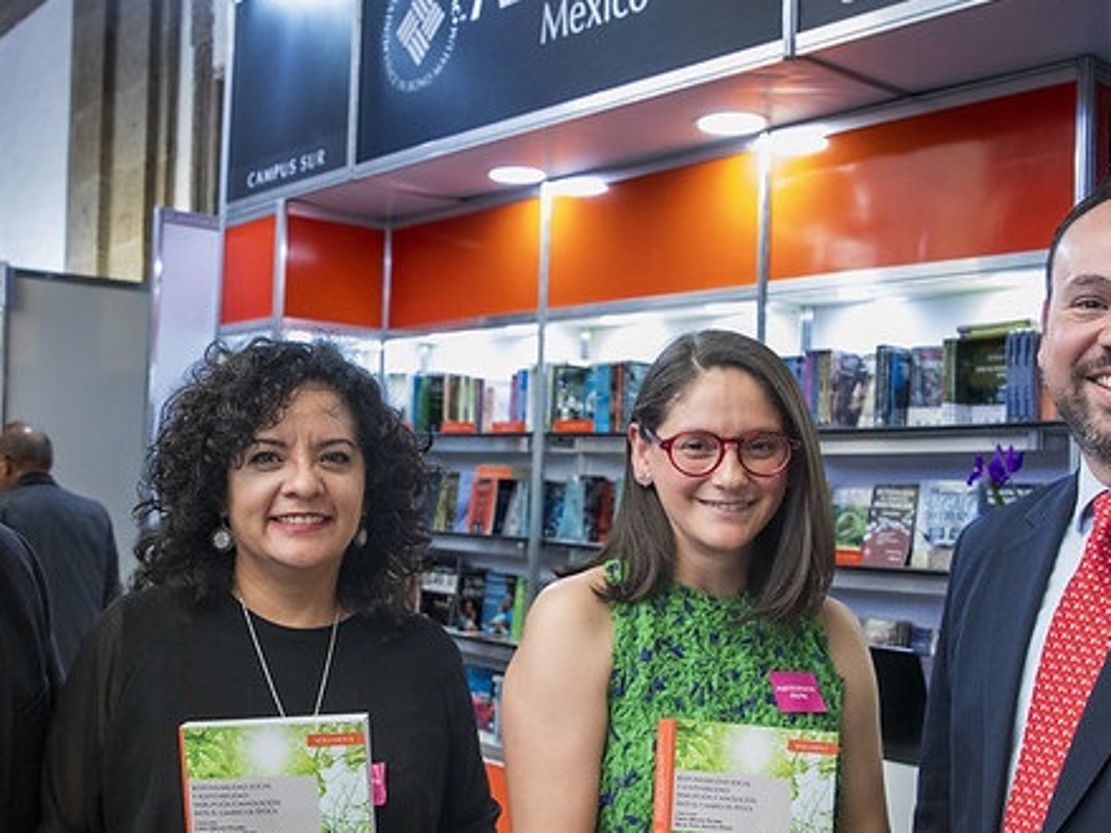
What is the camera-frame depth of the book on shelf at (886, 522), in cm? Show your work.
Edges: (895, 484), (884, 568)
Real size parallel to the image plane ≈ 26.1 cm
Size in pixels = √((895 − 884)² + (568 − 484)²) = 85 px
Focal length ≈ 1300 px
Depth = focal length × real size / size in pixels = 1300 × 26.1 / 85 = 399.2 cm
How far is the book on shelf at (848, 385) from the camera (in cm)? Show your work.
Edges: (854, 352), (843, 428)
Real size parallel to the image plane ≈ 24.0 cm
Size in pixels = √((854 − 843)² + (428 − 352)²) = 77 px
Depth = focal length × real size / size in pixels = 1300 × 24.0 / 77 = 405.2 cm
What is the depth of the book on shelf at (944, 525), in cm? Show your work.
Edges: (946, 479), (945, 571)
Real size parallel to the image plane ≈ 27.7 cm
Size in pixels = √((946 − 945)² + (571 − 479)²) = 92 px
Depth = focal length × real size / size in pixels = 1300 × 27.7 / 92 = 391.4 cm
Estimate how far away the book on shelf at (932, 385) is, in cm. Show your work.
Edges: (934, 344), (928, 426)
Real size parallel to the image plane ≈ 24.7 cm
Size in pixels = √((934 − 928)² + (426 − 344)²) = 82 px
Depth = focal length × real size / size in pixels = 1300 × 24.7 / 82 = 391.6 cm
